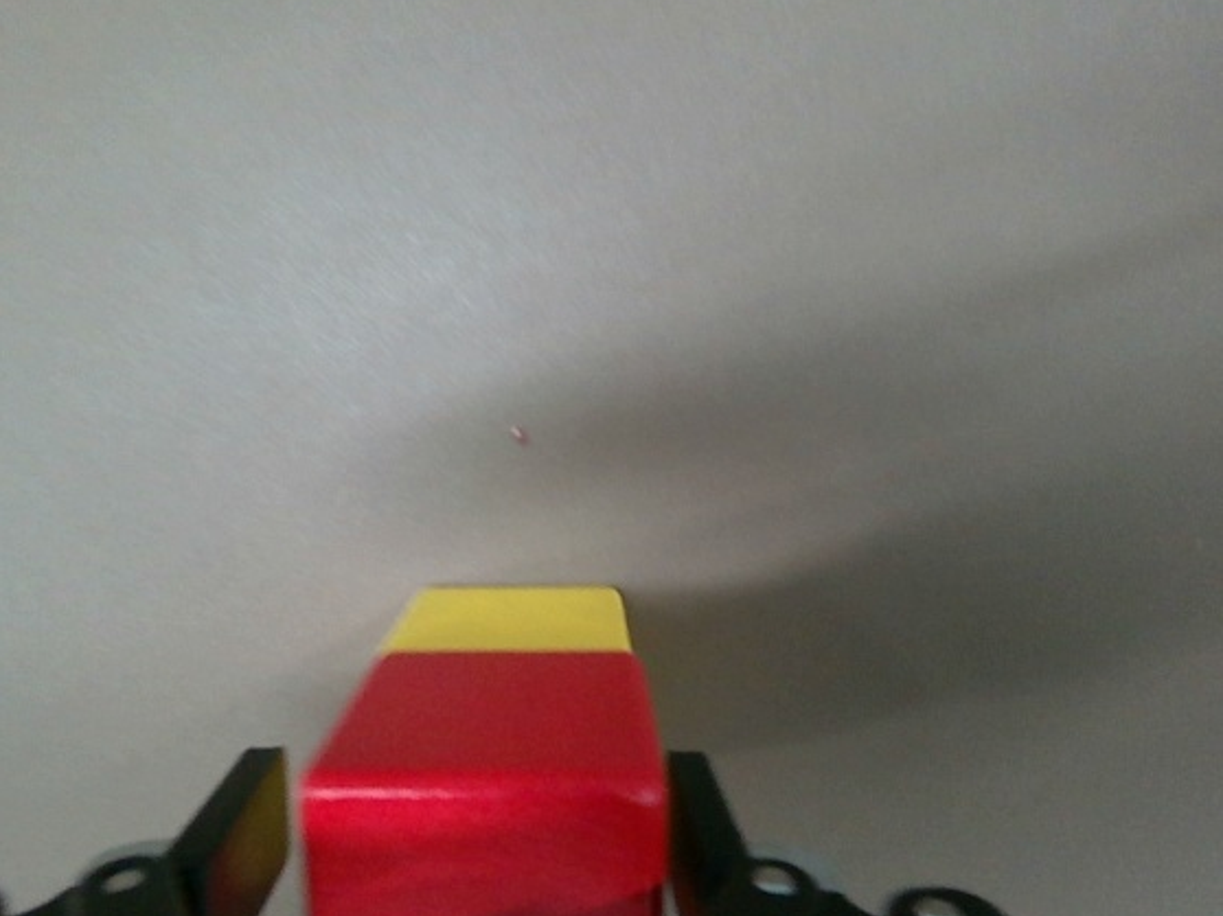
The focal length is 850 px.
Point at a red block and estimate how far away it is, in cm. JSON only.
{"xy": [489, 809], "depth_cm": 12.1}
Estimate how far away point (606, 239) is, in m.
0.197
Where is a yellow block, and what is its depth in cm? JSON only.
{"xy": [505, 623], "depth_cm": 18.5}
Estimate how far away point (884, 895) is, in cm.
21.9
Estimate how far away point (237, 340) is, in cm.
20.5
